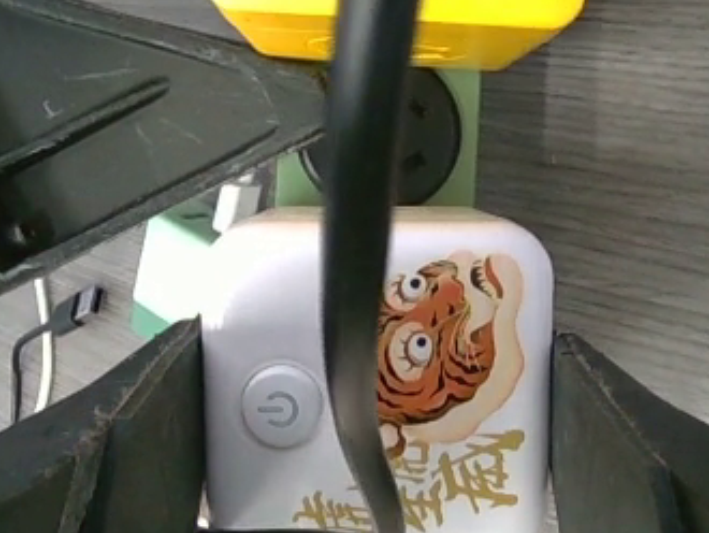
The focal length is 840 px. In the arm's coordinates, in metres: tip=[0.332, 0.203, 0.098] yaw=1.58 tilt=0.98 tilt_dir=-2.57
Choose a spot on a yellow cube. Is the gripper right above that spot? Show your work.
Yellow cube: at (493, 7)
Spot straight below the gripper: (382, 349)
Offset right in the picture ~ 0.028 m
Offset up in the picture ~ 0.055 m
Picture right, in the arm's axes = (cos(yaw), sin(yaw)) = (cos(1.58), sin(1.58)) = (-0.009, 1.000)
Picture up, in the arm's axes = (-sin(yaw), cos(yaw)) = (-1.000, -0.009)
Move = offset right * picture right + offset up * picture up = 0.028 * (-0.009, 1.000) + 0.055 * (-1.000, -0.009) = (-0.055, 0.028) m
Target = tip + move = (0.332, 0.203) + (-0.055, 0.028) = (0.277, 0.231) m
Length of the move = sqrt((-0.055)**2 + 0.028**2) = 0.062 m
Lined up (within 0.02 m)? 0.062 >= 0.02, so no
